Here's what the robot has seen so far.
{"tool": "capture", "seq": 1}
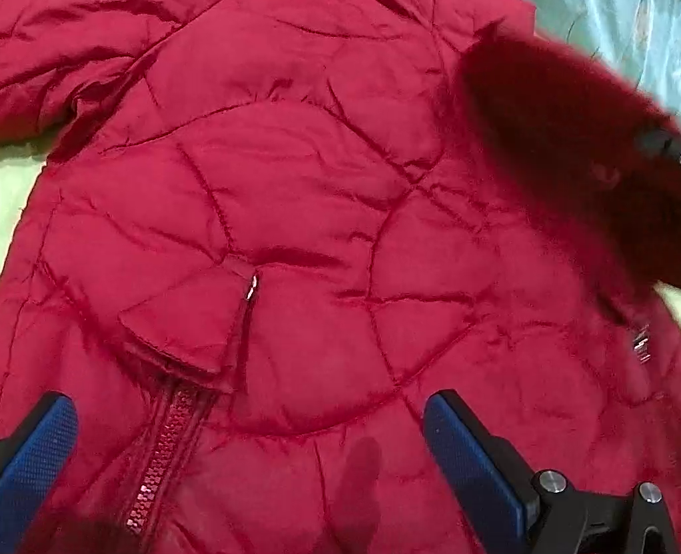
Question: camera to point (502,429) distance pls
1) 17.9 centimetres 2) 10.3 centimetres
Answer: 1

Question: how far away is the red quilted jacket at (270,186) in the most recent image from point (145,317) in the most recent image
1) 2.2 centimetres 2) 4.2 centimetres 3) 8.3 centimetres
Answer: 3

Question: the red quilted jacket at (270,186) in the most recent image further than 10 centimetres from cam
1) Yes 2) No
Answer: 1

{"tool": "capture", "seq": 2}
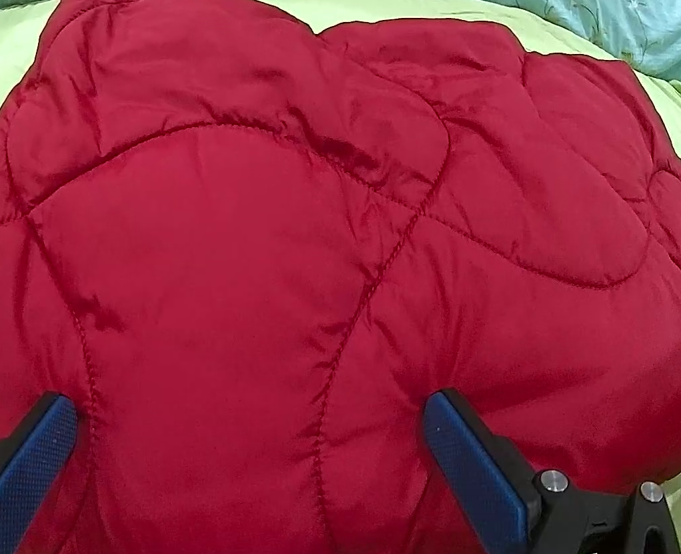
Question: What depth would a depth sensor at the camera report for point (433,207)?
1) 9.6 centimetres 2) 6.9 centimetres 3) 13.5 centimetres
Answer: 3

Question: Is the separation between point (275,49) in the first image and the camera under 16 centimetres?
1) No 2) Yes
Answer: 1

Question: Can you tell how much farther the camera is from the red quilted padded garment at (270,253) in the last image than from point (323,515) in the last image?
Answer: 2.6 centimetres

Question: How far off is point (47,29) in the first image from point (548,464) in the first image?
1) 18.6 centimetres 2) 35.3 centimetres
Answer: 2

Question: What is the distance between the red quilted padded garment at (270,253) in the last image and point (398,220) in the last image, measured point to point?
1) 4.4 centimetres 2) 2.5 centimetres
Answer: 1

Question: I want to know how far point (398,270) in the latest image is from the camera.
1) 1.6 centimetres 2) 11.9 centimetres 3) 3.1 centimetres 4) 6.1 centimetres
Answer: 2

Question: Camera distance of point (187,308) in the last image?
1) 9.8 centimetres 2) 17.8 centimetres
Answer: 1

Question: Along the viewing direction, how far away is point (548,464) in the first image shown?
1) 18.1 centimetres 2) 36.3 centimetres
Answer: 1

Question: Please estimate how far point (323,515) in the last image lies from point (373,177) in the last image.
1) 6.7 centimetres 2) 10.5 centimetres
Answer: 2

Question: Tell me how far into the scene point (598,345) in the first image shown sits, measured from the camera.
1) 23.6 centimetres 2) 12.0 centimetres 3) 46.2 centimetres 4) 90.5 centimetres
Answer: 1

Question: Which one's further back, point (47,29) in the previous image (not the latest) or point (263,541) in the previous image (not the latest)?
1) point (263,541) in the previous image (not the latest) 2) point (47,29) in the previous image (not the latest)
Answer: 2

